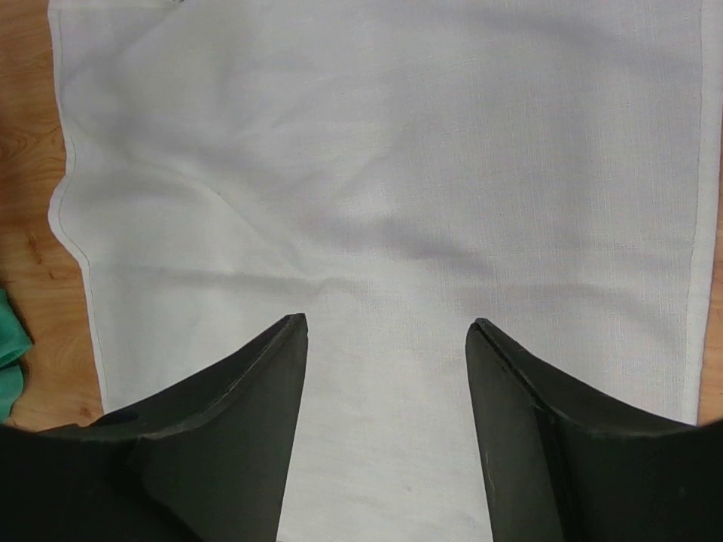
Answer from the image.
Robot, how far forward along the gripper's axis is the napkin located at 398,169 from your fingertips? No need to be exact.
16cm
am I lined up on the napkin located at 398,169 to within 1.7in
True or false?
False
